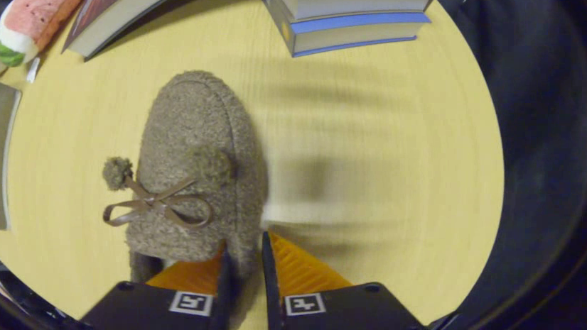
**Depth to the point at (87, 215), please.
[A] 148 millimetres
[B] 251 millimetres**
[A]

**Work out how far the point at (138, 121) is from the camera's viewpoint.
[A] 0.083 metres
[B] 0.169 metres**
[B]

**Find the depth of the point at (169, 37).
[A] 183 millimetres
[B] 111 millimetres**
[A]

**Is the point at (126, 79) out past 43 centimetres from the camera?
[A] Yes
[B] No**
[B]

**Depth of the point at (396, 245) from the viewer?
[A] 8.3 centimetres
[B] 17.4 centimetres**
[B]

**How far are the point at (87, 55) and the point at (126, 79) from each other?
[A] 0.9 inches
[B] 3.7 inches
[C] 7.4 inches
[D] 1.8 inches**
[B]

